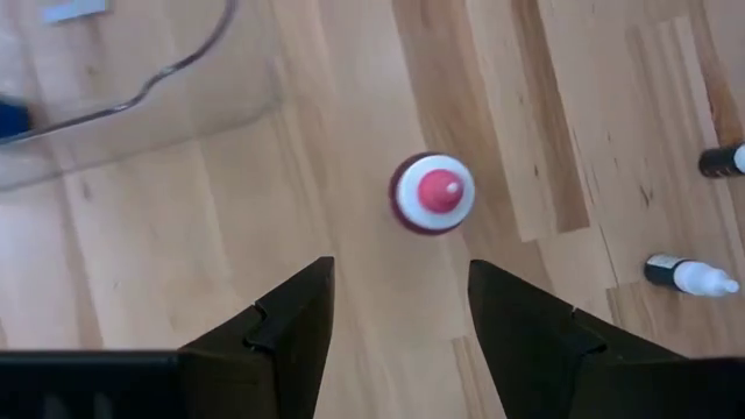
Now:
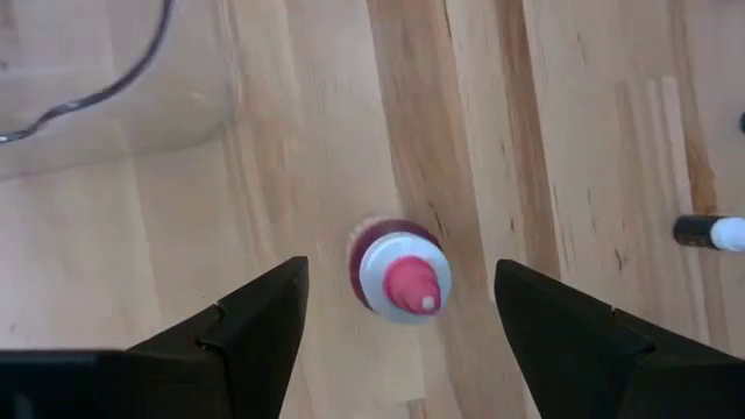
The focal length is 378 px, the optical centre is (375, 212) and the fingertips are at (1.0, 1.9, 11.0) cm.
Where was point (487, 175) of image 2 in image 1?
[508, 125]
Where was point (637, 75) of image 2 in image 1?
[648, 18]
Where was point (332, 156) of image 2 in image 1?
[366, 121]
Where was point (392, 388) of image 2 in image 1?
[438, 324]
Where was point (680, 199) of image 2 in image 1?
[703, 133]
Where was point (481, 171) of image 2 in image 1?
[502, 123]
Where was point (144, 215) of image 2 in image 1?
[212, 187]
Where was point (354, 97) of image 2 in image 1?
[381, 67]
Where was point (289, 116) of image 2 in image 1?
[325, 89]
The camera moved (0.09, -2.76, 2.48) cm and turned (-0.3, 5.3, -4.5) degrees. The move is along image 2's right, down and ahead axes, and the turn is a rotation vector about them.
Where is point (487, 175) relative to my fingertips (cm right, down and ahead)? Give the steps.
Match in image 1: (508, 125)
Lens distortion: small
Without the rotation = (508, 125) rotated by (0.3, -5.3, 4.5) degrees = (476, 134)
Parallax in y = 134 − 175 = -41 px
Pixels from centre = 134 − 212 = -78 px
Depth = (focal length × move down − pixels from centre × move ahead) ÷ parallax = (378 × (-2.76) − (-78) × 2.48) ÷ (-41) = (-1043.28 − (-193.44)) ÷ (-41) = -849.84 ÷ (-41) = 20.7 cm
Right of the camera = (x − centre x) × depth ÷ focal length = (487 − 375) × 20.7 ÷ 378 = 6.1 cm
Down from the camera = (y − centre y) × depth ÷ focal length = (175 − 212) × 20.7 ÷ 378 = -2.0 cm
Offset = (right, down, depth) − fingertips = (6.1, -2.0, 20.7) − (1.0, 1.9, 11.0) = (5.1, -3.9, 9.7) cm
Would the fingertips close on that exact spot? no
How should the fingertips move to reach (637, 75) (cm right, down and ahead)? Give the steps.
Match in image 1: (648, 18)
Lens distortion: small
Without the rotation = (648, 18) rotated by (0.3, -5.3, 4.5) degrees = (612, 47)
Parallax in y = 47 − 75 = -28 px
Pixels from centre = 47 − 212 = -165 px
Depth = (focal length × move down − pixels from centre × move ahead) ÷ parallax = (378 × (-2.76) − (-165) × 2.48) ÷ (-28) = (-1043.28 − (-409.2)) ÷ (-28) = -634.08 ÷ (-28) = 22.6 cm
Right of the camera ≈ 15.9 cm
Down from the camera ≈ -8.3 cm
Offset = (right, down, depth) − fingertips = (15.9, -8.3, 22.6) − (1.0, 1.9, 11.0) = (14.9, -10.2, 11.6) cm
Would the fingertips close on that exact spot? no
